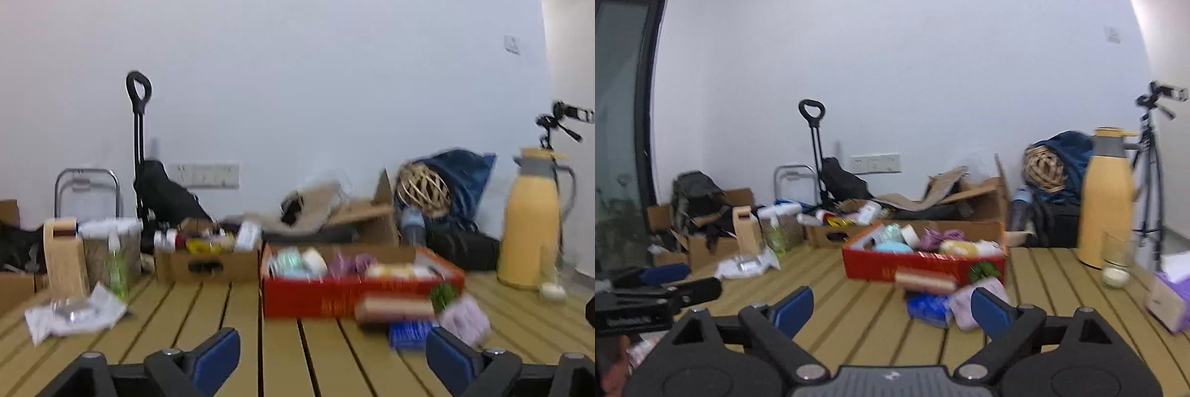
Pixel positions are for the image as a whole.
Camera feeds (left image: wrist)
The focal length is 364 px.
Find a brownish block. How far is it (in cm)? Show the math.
Position in the image: (393, 308)
Opposite edges: (355, 310), (433, 310)
Size in pixels = 433 - 355 = 78 px
Physical size ≈ 10.8 cm
Distance from the camera = focal length × physical size / size in pixels = 364 × 10.8 / 78 = 50.4 cm
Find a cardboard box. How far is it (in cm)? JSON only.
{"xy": [210, 264], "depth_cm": 67.6}
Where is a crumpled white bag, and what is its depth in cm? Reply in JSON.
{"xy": [74, 316], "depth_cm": 45.9}
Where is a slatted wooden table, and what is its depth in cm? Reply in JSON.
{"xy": [288, 371], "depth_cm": 39.6}
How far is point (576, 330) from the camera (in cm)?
49.2
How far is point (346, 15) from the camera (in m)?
1.181
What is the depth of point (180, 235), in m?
0.706
